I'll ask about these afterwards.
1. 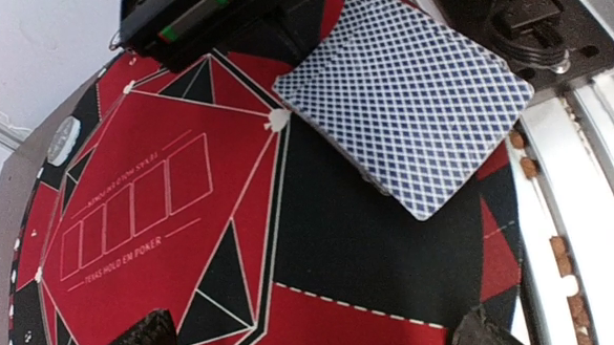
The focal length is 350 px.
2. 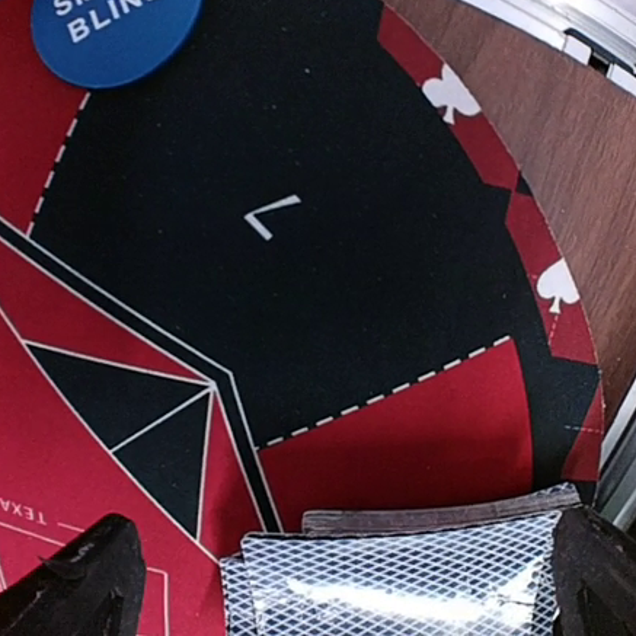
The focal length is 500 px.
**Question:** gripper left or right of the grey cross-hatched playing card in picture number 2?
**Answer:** left

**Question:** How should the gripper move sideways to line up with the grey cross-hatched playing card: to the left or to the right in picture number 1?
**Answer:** right

